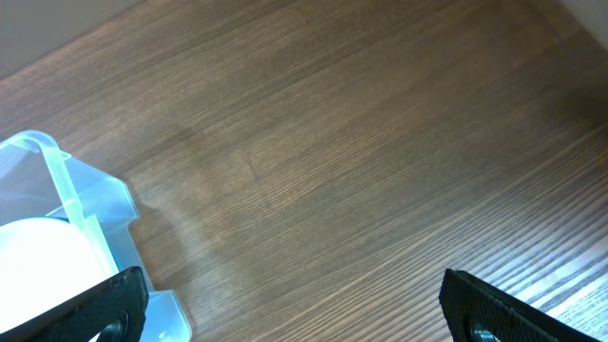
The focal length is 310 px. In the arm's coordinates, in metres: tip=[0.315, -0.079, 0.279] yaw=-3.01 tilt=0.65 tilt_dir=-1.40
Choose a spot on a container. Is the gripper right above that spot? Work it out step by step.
Container: pixel (100, 207)
Going straight down, the gripper lands at: (310, 250)
Error right in the image: about -0.226 m
Error up in the image: about 0.045 m
Image right, in the arm's axes = (cos(yaw), sin(yaw)) = (cos(-3.01), sin(-3.01)) = (-0.991, -0.131)
Image up, in the arm's axes = (-sin(yaw), cos(yaw)) = (0.131, -0.991)
Move = error right * image right + error up * image up = -0.226 * (-0.991, -0.131) + 0.045 * (0.131, -0.991) = (0.230, -0.015) m
Target = tip + move = (0.315, -0.079) + (0.230, -0.015) = (0.545, -0.094) m
Distance to move = sqrt(0.230^2 + (-0.015)^2) = 0.230 m
Lined up (within 0.02 m)? 0.230 >= 0.02, so no
